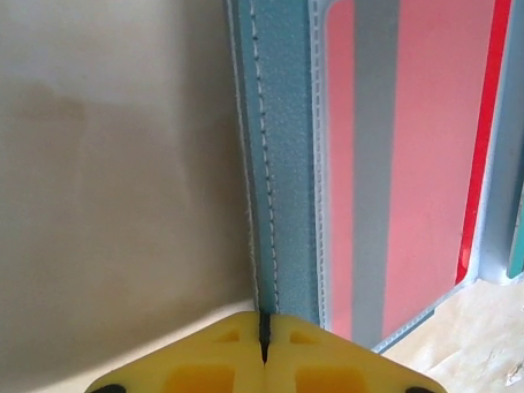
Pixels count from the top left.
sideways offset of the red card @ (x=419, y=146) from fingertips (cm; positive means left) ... -3.2
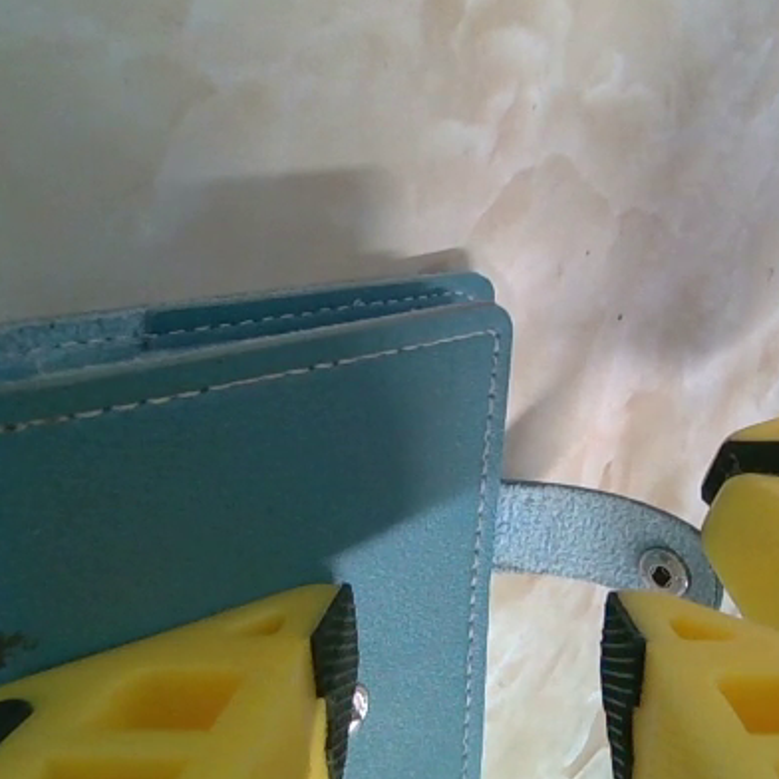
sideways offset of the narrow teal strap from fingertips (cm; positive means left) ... -1.8
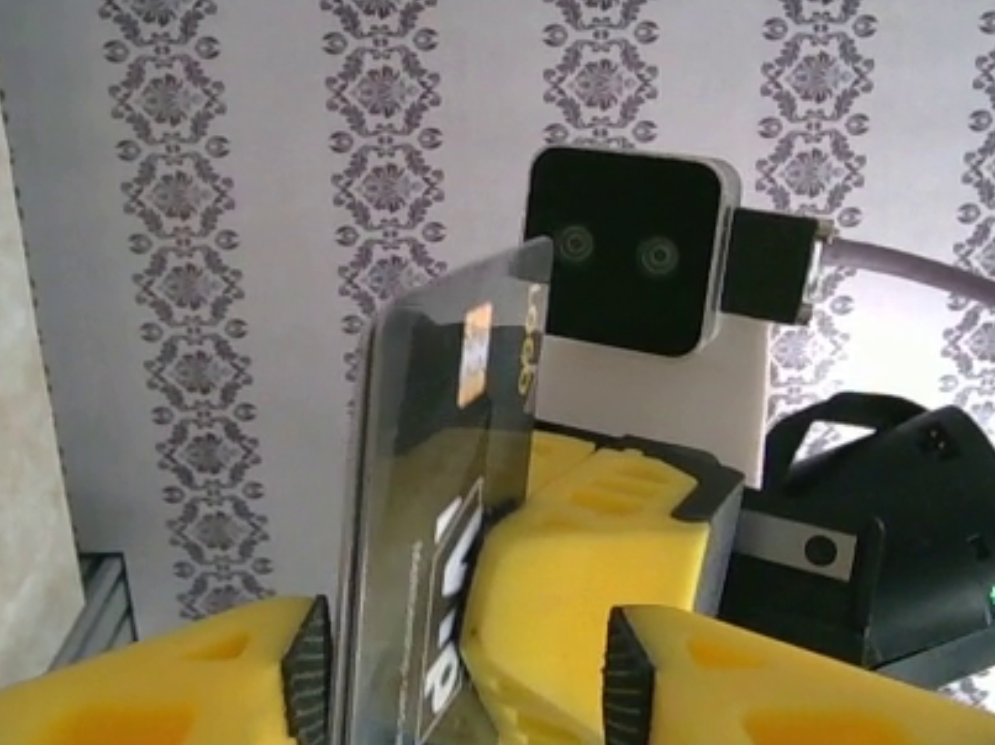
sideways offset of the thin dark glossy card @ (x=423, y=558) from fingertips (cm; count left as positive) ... 0.5
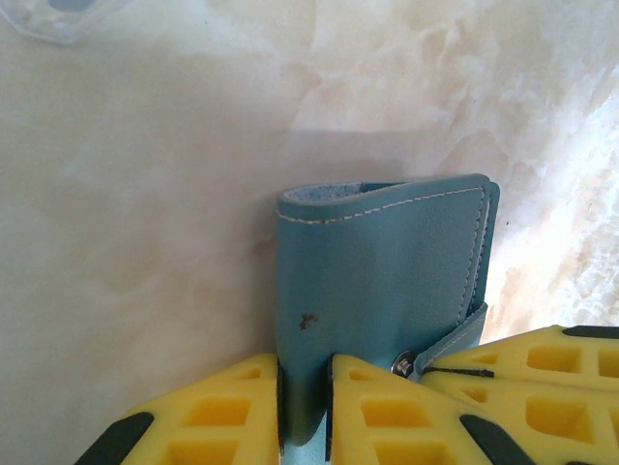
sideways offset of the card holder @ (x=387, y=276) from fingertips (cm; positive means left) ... -1.9
